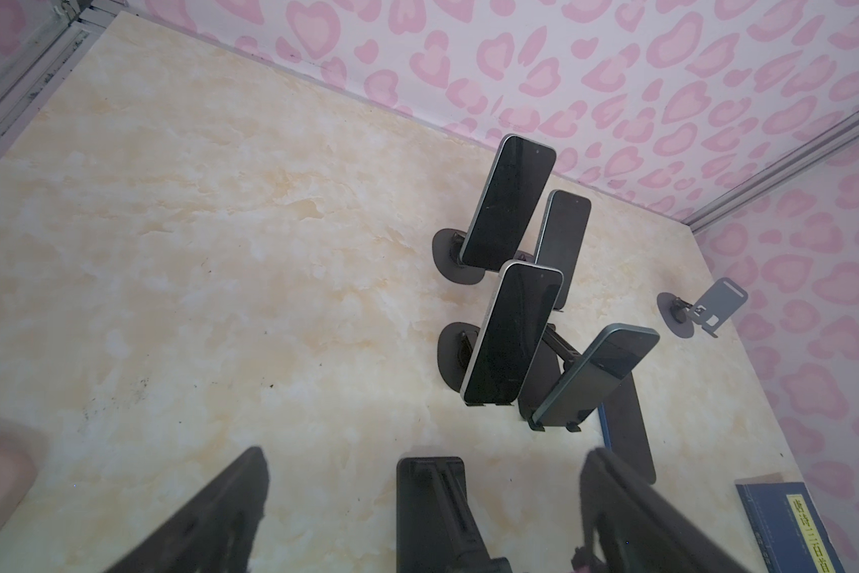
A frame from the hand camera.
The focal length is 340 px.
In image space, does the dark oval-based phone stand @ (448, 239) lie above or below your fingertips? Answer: Above.
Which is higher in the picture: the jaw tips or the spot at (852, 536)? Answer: The jaw tips.
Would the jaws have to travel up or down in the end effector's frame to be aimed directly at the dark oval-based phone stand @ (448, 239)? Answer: down
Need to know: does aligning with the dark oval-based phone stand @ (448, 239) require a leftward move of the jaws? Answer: No.
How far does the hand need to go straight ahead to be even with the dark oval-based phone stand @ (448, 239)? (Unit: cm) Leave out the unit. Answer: 38.6
